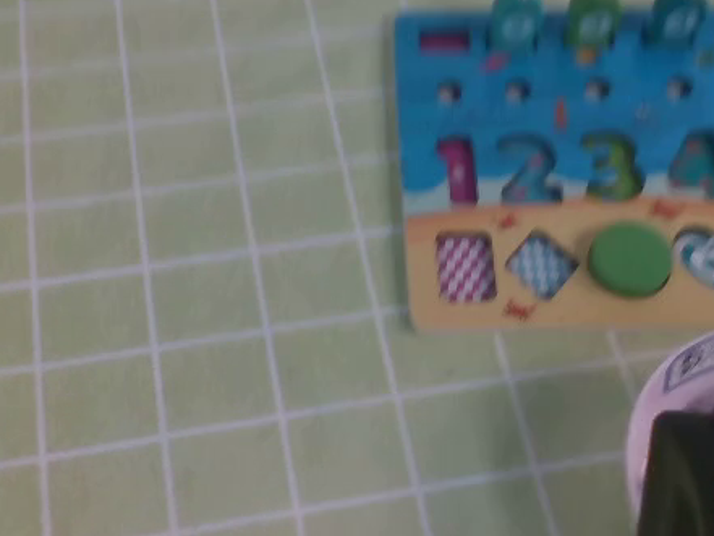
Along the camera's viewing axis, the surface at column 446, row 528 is 37.9 cm out.
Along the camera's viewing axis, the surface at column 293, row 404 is 40.3 cm out.
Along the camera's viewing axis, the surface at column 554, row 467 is 39.0 cm out.
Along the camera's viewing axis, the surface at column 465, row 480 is 38.8 cm out.
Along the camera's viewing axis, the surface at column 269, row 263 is 43.5 cm out.
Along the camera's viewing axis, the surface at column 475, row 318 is 41.7 cm out.
